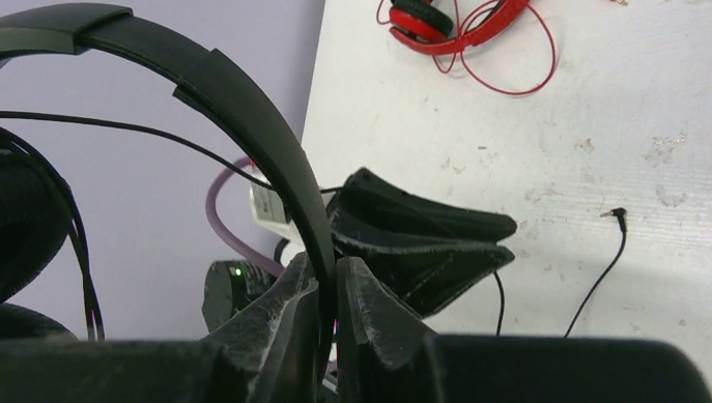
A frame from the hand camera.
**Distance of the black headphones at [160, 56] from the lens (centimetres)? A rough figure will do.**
9

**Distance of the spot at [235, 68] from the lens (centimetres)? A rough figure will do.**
10

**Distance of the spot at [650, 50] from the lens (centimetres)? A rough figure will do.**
45

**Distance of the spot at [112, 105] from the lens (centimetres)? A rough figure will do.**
66

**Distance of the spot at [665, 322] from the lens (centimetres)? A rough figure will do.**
41

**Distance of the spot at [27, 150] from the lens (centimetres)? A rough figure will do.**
15

